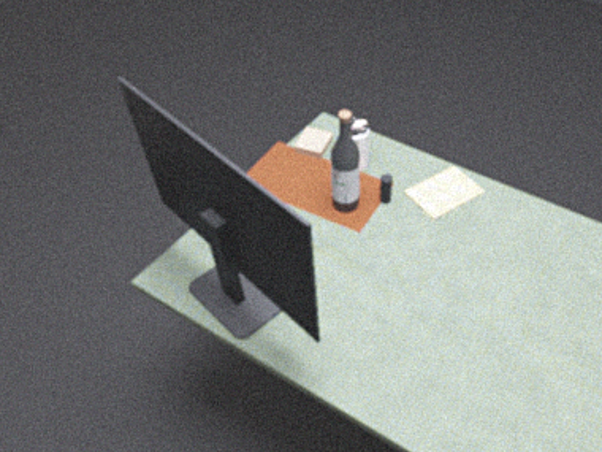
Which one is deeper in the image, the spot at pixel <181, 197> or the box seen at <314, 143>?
The box seen at <314, 143>.
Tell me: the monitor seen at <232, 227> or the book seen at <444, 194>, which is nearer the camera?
Looks like the monitor.
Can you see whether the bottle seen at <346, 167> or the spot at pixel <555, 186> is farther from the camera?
The spot at pixel <555, 186>, I'd say.
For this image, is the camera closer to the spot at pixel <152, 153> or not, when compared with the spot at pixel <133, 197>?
yes
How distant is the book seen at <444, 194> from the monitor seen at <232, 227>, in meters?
Roughly 0.67 m in a straight line.
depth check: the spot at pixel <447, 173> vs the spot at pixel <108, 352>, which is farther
The spot at pixel <108, 352> is the more distant one.
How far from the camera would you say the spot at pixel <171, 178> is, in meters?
Around 1.24 m.
